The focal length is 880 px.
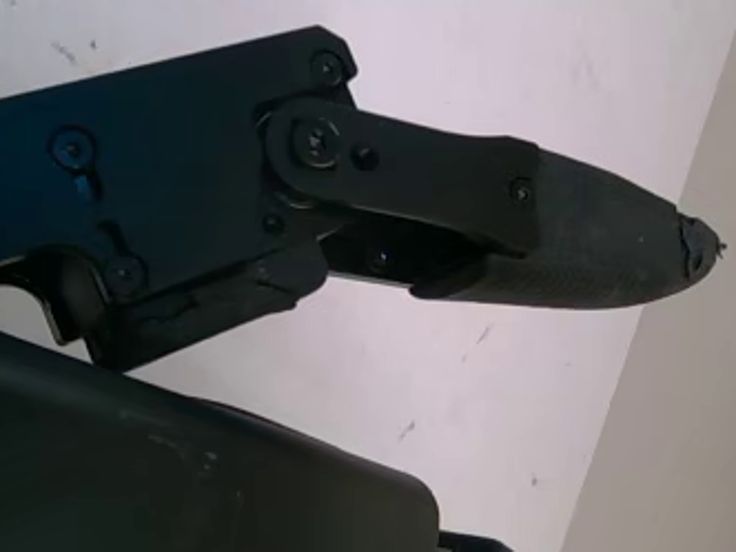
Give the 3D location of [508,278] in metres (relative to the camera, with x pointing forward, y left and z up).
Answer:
(0.103, -0.017, 0.000)

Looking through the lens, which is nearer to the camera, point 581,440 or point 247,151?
point 247,151

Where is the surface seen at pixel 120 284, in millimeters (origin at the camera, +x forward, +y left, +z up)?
(77, 22, -1)

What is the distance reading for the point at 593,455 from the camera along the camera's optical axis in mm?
558

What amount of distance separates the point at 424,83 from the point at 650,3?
0.225m

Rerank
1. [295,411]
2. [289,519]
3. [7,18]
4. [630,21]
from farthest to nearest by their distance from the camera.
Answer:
1. [630,21]
2. [295,411]
3. [7,18]
4. [289,519]

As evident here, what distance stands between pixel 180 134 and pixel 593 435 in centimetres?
51.3

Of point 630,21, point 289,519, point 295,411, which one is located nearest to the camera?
point 289,519

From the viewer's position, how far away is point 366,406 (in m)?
0.362

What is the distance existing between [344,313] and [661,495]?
293 mm

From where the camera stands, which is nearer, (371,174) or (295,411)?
(371,174)

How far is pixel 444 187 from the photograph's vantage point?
0.310 feet

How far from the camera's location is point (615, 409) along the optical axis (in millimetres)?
562

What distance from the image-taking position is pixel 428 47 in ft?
1.076

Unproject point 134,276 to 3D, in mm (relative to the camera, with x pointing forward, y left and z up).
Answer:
(78, 21, 0)

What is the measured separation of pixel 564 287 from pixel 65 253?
0.060m

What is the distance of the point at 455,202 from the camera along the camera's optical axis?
0.095 metres

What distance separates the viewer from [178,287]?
81mm

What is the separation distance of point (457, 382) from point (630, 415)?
0.193m

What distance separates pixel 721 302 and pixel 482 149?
504 mm

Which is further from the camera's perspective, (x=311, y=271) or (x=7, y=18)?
(x=7, y=18)

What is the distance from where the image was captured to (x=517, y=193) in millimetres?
101

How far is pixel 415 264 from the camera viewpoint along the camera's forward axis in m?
0.105
